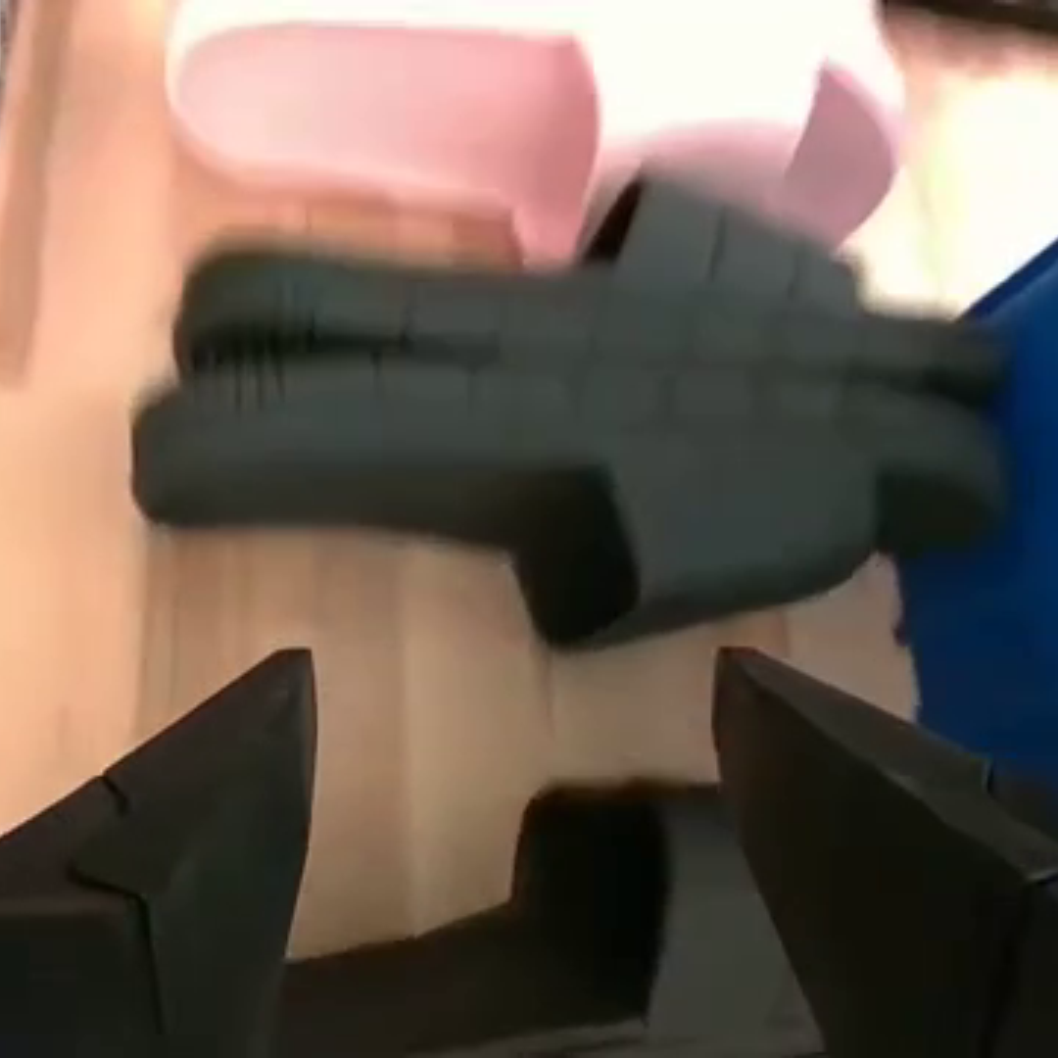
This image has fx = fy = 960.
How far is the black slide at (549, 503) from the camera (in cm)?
25.1
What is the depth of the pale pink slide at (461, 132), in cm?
32.1
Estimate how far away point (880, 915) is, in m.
0.074
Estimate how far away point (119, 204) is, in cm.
31.8
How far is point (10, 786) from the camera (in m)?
0.249
